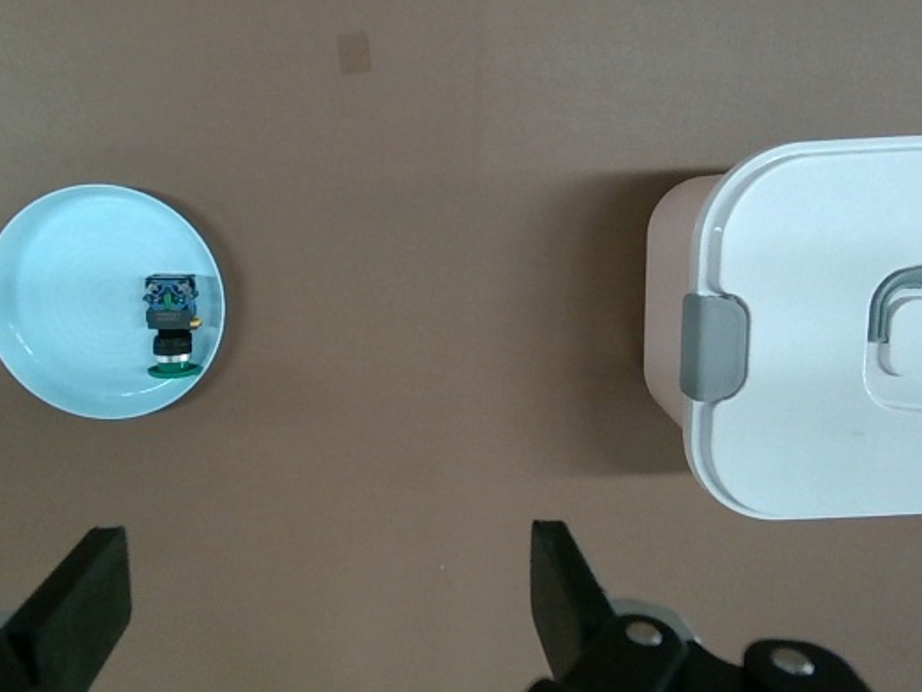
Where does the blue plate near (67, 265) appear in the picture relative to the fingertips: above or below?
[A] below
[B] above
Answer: [B] above
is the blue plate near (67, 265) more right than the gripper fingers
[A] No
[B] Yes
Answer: [A] No
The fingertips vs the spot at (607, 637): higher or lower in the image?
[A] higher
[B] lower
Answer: [A] higher
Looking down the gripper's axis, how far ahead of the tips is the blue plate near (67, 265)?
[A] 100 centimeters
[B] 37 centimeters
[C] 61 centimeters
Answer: [B] 37 centimeters
